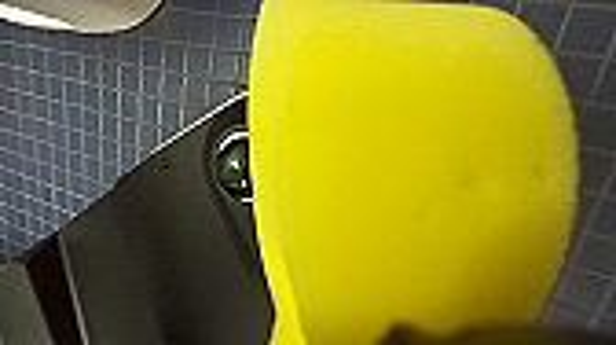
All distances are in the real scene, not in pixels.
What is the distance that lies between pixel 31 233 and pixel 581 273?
1.17 meters

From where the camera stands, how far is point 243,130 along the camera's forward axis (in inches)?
9.11

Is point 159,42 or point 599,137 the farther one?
point 159,42

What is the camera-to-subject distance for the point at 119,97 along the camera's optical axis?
63.9cm

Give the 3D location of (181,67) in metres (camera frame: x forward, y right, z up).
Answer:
(0.567, -0.209, 0.191)

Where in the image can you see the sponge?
[412,174]

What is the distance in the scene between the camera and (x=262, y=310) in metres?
0.26

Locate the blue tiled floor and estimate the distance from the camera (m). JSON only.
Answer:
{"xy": [93, 119], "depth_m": 0.680}

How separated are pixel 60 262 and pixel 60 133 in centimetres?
42.7

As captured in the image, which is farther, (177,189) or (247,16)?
(247,16)

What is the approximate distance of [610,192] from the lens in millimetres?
386

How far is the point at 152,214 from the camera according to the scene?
0.29 meters

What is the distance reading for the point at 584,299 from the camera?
16.58 inches

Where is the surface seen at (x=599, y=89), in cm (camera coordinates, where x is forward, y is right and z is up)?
(37.1, 35.1, 10.0)

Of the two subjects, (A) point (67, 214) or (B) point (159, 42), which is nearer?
(B) point (159, 42)

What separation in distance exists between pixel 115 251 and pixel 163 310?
12.5cm

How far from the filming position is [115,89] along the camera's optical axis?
63.9 cm

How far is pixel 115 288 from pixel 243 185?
0.27 m

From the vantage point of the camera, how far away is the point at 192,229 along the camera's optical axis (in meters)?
0.28
